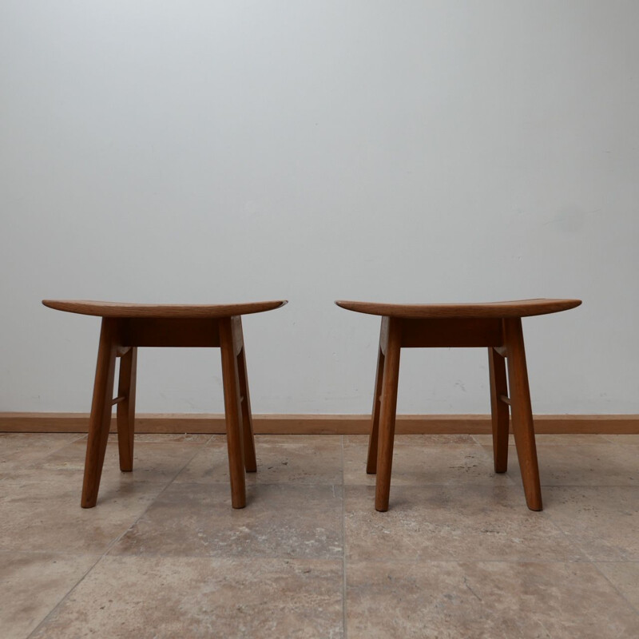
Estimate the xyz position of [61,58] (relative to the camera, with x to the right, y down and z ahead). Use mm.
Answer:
(-1093, -1106, 2285)

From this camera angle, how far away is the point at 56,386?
235 cm

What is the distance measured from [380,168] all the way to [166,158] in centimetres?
91

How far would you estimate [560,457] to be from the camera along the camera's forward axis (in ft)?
6.41

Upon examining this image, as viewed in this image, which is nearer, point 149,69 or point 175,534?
point 175,534

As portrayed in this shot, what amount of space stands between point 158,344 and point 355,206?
109 centimetres

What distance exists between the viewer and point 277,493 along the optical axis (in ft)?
5.22

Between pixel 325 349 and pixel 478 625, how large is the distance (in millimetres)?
1448

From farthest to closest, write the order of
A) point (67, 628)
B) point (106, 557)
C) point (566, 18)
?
1. point (566, 18)
2. point (106, 557)
3. point (67, 628)

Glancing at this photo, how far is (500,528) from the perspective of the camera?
1339 millimetres

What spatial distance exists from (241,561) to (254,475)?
0.61m

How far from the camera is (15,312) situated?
2344mm

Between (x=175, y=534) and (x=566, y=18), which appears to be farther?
(x=566, y=18)

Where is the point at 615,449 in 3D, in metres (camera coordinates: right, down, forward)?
(1.13, 0.49, 2.05)

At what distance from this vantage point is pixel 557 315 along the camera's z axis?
89.7 inches

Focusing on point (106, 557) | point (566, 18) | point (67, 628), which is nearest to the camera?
point (67, 628)

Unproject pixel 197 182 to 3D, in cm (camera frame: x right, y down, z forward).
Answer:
(-52, -58, 229)

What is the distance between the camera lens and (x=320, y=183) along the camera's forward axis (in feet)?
7.46

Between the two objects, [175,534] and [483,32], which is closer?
[175,534]

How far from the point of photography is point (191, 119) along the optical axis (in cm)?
228

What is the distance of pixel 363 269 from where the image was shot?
2273 millimetres

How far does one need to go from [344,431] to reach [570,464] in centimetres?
87

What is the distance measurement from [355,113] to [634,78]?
117 cm
